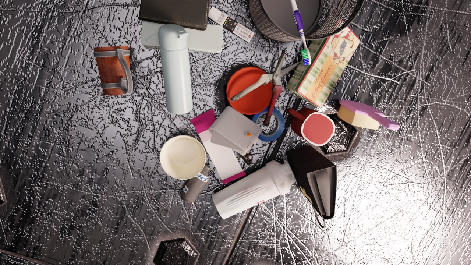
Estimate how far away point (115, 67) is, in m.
0.761
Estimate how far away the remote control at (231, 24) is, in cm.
85.3
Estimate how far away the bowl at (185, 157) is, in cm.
87.6
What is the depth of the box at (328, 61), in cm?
85.6
